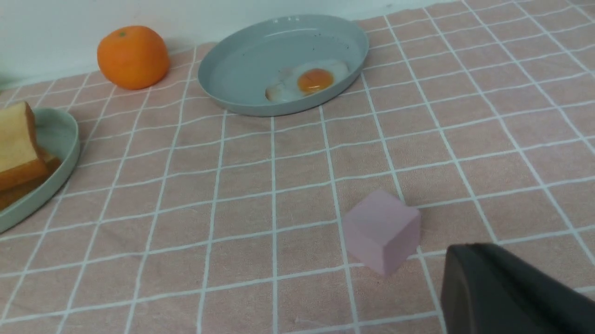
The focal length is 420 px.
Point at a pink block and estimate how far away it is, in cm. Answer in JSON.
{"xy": [380, 232], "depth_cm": 24.5}
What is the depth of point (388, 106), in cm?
39.2
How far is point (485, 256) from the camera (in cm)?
10.0
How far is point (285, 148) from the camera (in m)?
0.375
